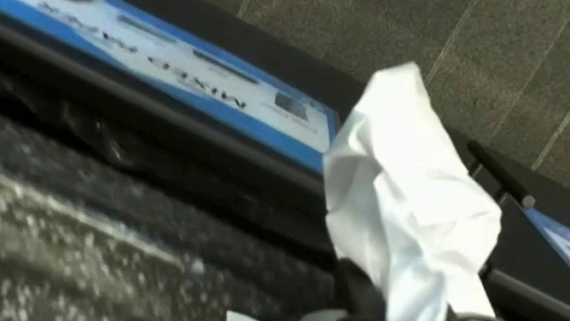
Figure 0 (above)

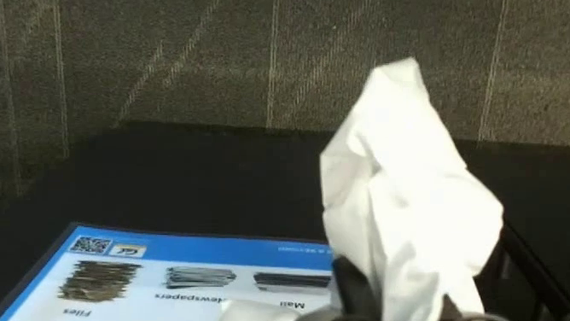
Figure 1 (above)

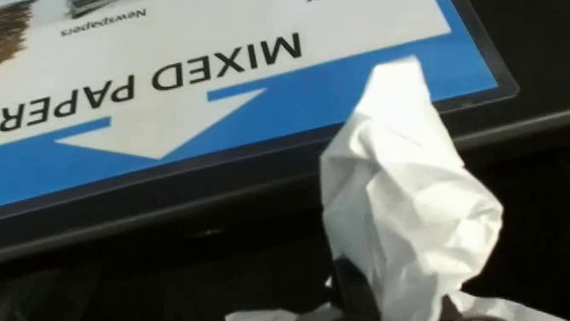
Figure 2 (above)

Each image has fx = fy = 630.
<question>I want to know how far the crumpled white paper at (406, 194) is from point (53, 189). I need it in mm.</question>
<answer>172 millimetres.</answer>
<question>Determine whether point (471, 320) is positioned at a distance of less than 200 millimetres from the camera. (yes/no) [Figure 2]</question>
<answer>Yes.</answer>
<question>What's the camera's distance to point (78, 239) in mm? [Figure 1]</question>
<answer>486 millimetres.</answer>
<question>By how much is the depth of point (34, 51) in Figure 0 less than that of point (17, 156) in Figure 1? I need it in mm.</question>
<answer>597 millimetres.</answer>
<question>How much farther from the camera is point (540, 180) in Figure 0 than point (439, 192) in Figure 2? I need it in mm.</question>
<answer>769 millimetres.</answer>
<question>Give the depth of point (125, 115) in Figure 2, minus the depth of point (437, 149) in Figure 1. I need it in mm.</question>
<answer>130 millimetres.</answer>
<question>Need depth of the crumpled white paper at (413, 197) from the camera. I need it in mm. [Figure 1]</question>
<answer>147 millimetres.</answer>
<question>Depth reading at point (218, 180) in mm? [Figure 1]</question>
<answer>647 millimetres.</answer>
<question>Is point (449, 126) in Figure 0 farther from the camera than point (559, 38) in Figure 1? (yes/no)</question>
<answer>Yes.</answer>
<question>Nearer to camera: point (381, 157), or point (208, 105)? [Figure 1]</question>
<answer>Point (381, 157).</answer>
